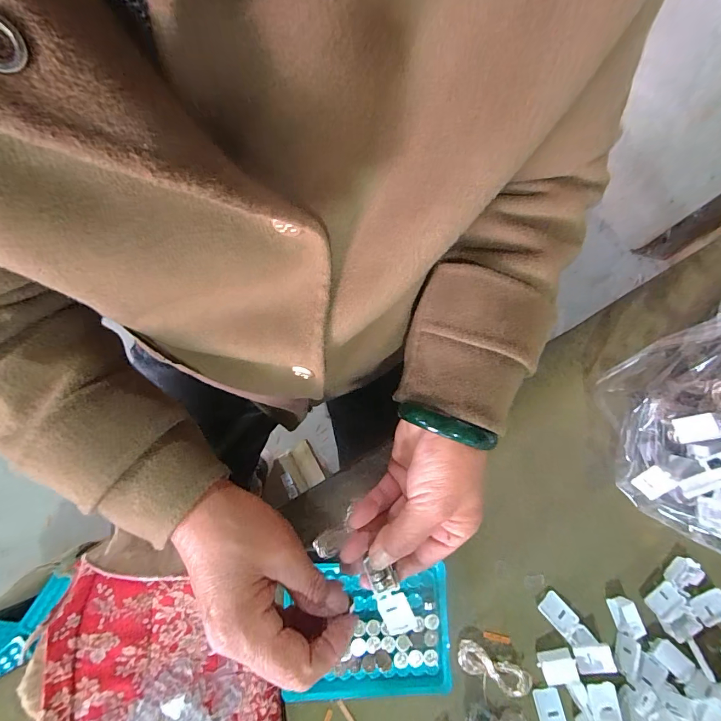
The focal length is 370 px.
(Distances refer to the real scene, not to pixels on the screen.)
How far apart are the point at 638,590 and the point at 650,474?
10.5 centimetres

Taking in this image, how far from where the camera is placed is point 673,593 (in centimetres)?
30.4

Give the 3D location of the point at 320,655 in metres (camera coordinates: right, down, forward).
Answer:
(-0.021, 0.159, 0.199)

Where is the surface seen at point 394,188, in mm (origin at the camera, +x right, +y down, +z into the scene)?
(17, -84, 181)

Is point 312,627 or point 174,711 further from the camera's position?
point 174,711

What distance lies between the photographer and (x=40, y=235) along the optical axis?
0.146m

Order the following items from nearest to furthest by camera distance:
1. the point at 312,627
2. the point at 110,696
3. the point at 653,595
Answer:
the point at 312,627
the point at 110,696
the point at 653,595

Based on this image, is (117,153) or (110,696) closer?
(117,153)

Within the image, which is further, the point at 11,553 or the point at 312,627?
the point at 11,553

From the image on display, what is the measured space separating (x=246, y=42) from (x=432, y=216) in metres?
0.100

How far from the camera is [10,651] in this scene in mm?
640

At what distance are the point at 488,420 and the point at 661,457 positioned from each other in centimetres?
19.8

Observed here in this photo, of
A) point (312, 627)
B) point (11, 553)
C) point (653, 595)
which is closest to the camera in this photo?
point (312, 627)

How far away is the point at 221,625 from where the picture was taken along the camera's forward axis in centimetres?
19.2

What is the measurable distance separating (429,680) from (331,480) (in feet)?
0.548

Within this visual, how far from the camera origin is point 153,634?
0.275 metres

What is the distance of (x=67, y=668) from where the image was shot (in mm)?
263

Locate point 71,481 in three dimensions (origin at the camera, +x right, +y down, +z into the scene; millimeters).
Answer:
(-164, 69, 210)

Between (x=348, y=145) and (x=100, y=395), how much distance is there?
20.3 centimetres

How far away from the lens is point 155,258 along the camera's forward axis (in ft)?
0.558

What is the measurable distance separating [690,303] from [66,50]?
486mm

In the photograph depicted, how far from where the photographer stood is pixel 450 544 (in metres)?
0.252

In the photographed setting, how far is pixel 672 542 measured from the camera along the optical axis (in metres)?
0.321
